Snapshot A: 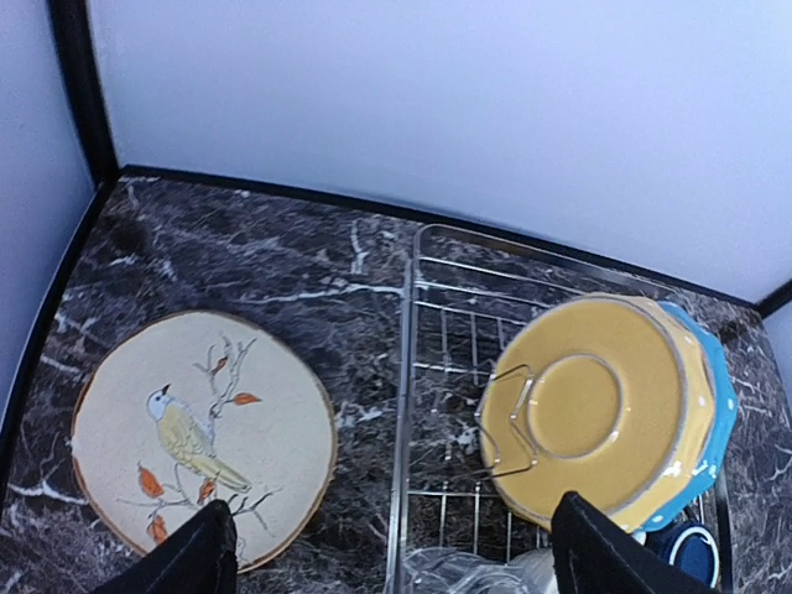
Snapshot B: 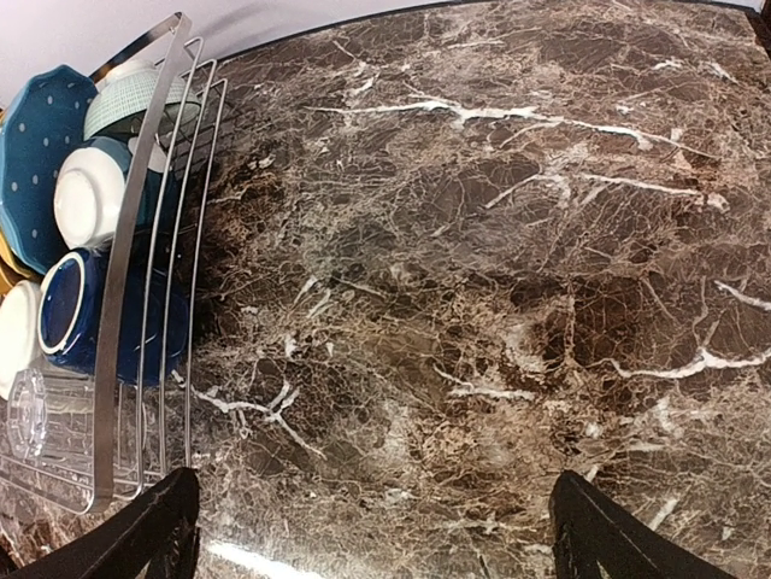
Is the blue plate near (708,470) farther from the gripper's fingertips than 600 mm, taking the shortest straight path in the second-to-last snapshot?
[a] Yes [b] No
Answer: [b]
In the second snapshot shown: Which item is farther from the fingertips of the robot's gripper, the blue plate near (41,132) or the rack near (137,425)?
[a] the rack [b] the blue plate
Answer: [b]
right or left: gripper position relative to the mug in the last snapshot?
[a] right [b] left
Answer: [a]
